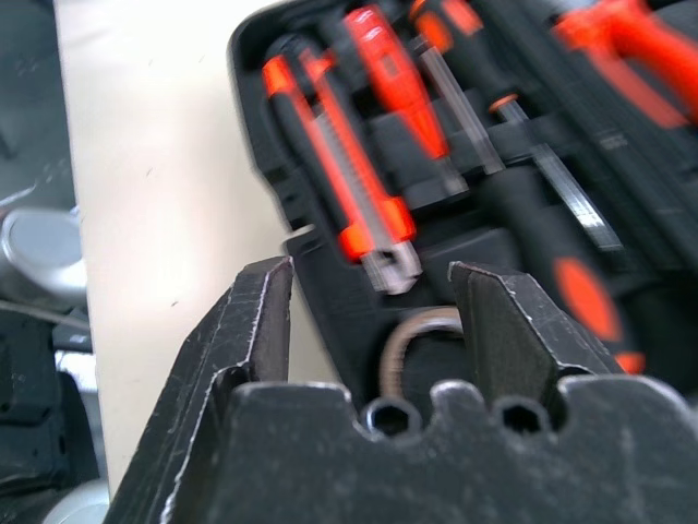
- Given the tape roll at (408, 333) and the spot at (529, 109), return the one closer to the camera. Use a full sentence.
- Between the tape roll at (408, 333) and the spot at (529, 109), the one that comes first in depth is the tape roll at (408, 333).
- Give me the range from the camera to the spot at (452, 115). A rough figure will do. Use a full sentence.
- Measured from the camera, the spot at (452, 115) is 20 cm away.
- What is the distance between the camera and the spot at (29, 297)? A rough figure will do. Use a full sentence.
- The spot at (29, 297) has a depth from the camera of 37 cm.
- For this image, is the spot at (570, 111) less than 44 cm away from the camera? Answer yes or no.
- Yes.
- What is the direct line distance between the tape roll at (408, 333) and the spot at (460, 74)? A rough figure will do. Use a full sentence.
- As the crow flies, the tape roll at (408, 333) to the spot at (460, 74) is 14 cm.
- How far is the spot at (460, 74) from where the picture was taken? A rough figure will do. Use a full sentence.
- From the lens, the spot at (460, 74) is about 22 cm away.
- Let me check the distance from the spot at (29, 297) to the spot at (452, 115). A rough figure will do. Use a full sentence.
- The real-world distance between the spot at (29, 297) and the spot at (452, 115) is approximately 38 cm.
